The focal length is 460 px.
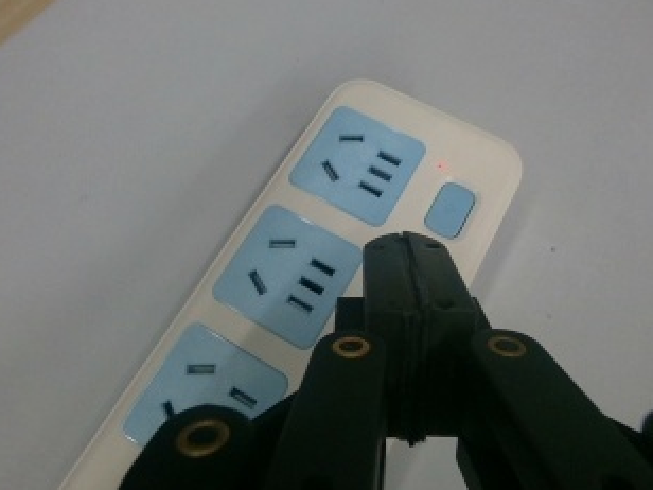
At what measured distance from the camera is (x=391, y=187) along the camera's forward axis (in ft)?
0.47

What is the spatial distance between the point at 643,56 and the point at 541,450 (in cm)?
21.1

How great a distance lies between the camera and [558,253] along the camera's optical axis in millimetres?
163

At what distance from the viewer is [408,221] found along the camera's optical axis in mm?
140

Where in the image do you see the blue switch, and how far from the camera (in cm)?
(450,208), 14.1 cm

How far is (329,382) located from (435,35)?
0.603ft

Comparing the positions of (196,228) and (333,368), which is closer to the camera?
(333,368)

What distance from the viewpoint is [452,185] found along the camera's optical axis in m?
0.14

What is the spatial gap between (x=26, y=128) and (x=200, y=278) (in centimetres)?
10.3

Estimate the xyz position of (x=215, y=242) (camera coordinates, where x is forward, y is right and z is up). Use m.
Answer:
(0.174, -0.041, 0.001)

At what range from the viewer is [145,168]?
0.19 m

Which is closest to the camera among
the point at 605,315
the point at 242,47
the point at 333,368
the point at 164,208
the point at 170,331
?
the point at 333,368

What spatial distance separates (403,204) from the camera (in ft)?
0.47

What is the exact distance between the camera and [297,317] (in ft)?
0.43

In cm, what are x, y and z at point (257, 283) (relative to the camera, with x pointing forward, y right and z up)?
(13.6, -2.0, -1.1)

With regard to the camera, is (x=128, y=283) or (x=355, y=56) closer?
(x=128, y=283)

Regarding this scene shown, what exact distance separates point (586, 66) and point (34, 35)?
245mm

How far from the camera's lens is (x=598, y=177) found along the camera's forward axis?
0.17m
